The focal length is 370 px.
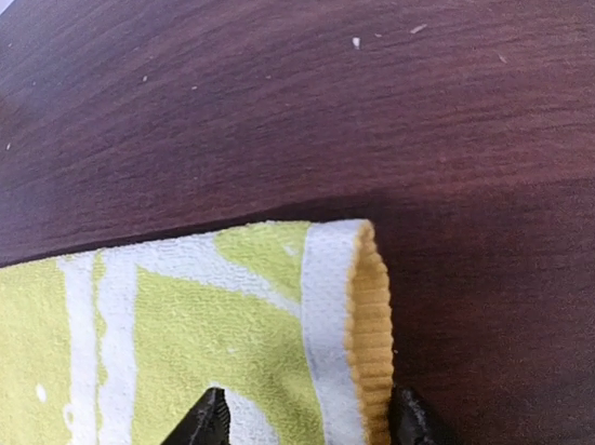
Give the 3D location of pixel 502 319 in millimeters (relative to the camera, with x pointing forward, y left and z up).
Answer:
(89, -57, -28)

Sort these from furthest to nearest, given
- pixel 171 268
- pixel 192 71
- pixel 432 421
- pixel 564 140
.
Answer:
pixel 192 71
pixel 171 268
pixel 564 140
pixel 432 421

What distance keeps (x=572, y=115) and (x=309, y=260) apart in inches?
3.71

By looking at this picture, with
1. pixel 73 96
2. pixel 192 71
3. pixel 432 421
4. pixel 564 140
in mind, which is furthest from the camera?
pixel 73 96

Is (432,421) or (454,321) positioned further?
(454,321)

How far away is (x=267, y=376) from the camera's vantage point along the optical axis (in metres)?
0.098

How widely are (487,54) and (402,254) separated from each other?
74mm

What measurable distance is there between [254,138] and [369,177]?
4.5cm

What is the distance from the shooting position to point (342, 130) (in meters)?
0.118

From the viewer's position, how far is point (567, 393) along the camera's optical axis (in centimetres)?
7.7

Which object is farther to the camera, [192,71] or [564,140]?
[192,71]

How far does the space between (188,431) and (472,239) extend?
0.291 ft

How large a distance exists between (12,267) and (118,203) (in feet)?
0.305

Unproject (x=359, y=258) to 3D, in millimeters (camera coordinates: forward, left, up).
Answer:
(88, -15, -9)

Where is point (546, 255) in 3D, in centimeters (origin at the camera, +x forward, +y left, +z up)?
(8.7, -7.1, -1.0)

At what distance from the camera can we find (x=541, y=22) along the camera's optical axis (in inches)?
3.82

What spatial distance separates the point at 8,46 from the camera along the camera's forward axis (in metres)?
0.289

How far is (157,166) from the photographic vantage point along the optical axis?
0.147 m

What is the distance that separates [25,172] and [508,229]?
0.878 ft

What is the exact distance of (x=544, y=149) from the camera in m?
0.092

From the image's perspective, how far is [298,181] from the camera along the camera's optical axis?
0.396 ft

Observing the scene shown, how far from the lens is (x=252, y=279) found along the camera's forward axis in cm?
10.2

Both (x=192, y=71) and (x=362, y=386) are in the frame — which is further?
(x=192, y=71)
